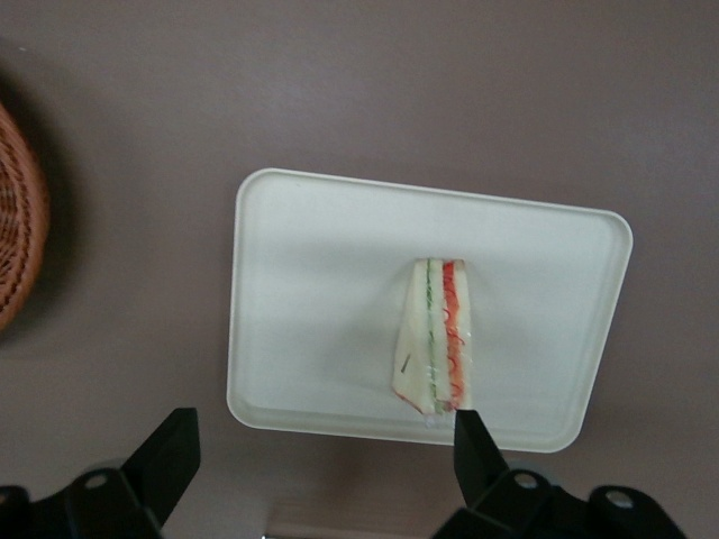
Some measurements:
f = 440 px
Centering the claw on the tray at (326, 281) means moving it 0.9 in left and 0.1 in up.
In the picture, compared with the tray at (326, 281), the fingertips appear lower.
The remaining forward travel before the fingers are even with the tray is 10.5 in.
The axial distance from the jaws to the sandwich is 8.2 in.
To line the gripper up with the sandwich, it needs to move 3.0 in right.
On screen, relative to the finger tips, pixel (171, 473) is lower.
